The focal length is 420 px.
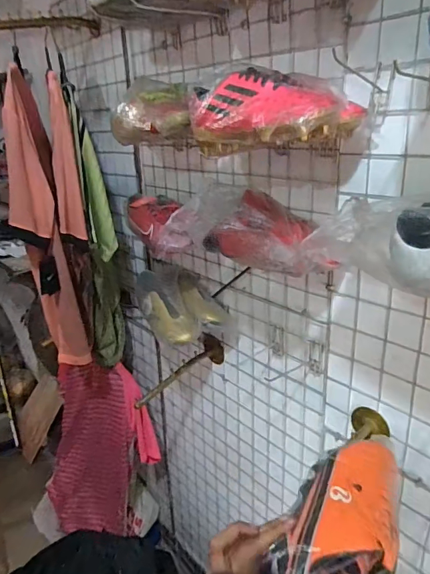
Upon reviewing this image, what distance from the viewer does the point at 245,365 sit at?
1008 mm

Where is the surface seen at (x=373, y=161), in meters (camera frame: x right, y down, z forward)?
(0.240, -0.190, 0.641)

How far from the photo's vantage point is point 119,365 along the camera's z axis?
4.253 ft

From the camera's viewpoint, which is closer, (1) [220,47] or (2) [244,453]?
(1) [220,47]

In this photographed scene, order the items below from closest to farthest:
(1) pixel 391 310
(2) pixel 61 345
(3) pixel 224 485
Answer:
1. (1) pixel 391 310
2. (2) pixel 61 345
3. (3) pixel 224 485

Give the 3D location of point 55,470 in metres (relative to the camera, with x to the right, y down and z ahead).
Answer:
(-0.590, 0.681, 1.567)

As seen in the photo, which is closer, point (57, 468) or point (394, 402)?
point (394, 402)

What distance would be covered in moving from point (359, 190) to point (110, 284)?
0.84 meters

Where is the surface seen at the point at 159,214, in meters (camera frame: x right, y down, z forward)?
(-0.117, -0.151, 0.885)

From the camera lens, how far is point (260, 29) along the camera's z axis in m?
0.73

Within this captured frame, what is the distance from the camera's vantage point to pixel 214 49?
0.82 metres

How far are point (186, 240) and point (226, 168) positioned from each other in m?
0.19

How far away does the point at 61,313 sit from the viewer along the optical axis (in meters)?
1.04

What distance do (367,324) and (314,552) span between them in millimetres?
427

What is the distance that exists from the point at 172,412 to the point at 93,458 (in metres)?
0.40

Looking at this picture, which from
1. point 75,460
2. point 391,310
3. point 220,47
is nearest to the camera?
point 391,310

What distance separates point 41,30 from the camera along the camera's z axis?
1031 mm

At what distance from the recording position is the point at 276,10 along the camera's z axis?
69.2cm

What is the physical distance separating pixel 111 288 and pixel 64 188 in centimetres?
41.1

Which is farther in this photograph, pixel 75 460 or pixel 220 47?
pixel 75 460

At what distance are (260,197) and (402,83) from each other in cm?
28.6

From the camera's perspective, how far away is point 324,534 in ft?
1.29

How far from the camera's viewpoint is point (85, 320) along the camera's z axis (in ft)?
3.70
